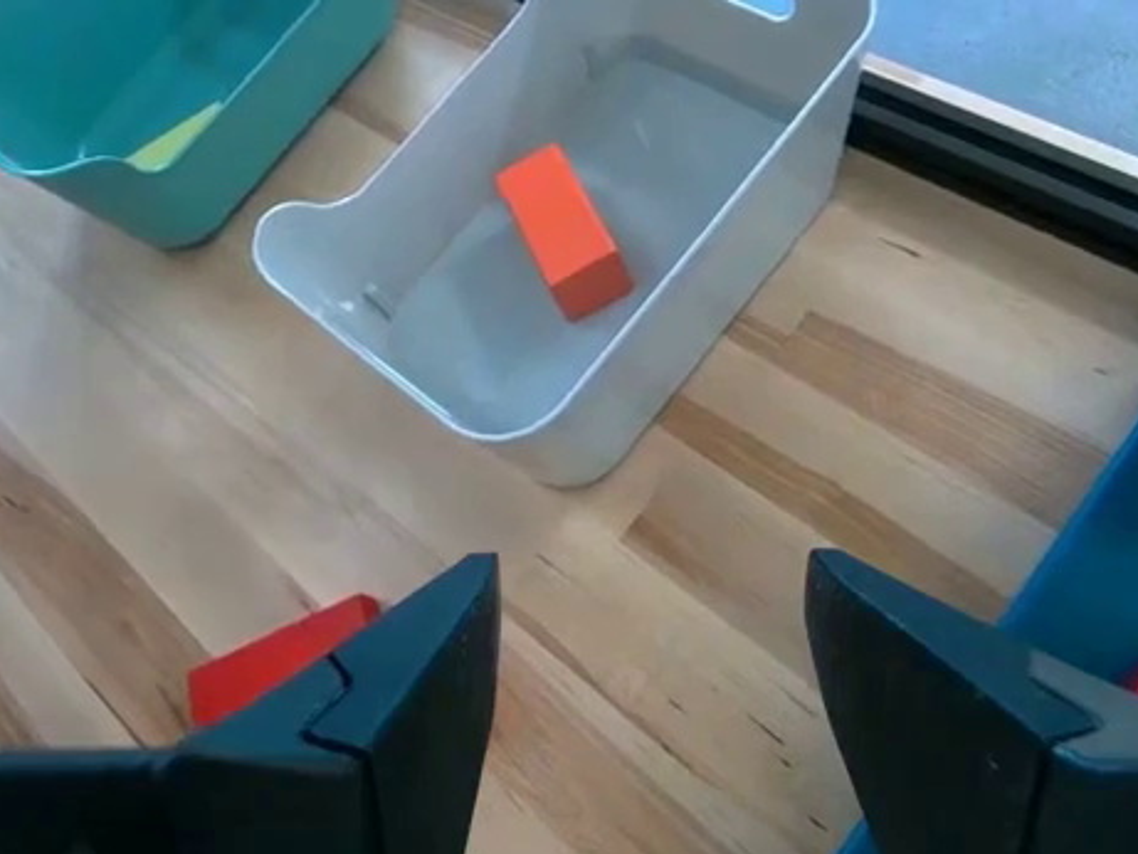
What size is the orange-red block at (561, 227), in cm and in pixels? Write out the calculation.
True size ≈ 6.7 cm
Opposite edges: (526, 158), (603, 307)
Size in the image = √((603 − 526)² + (307 − 158)²) = 168 px
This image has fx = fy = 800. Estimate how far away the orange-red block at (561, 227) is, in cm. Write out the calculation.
Distance = focal length × true size ÷ size in the image = 800 × 6.7 ÷ 168 = 31.9 cm
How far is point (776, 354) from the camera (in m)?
0.305
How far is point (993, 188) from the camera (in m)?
0.297
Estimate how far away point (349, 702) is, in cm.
6.6
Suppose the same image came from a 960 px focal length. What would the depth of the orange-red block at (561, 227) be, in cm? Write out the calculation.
Distance = focal length × true size ÷ size in the image = 960 × 6.7 ÷ 168 = 38.3 cm
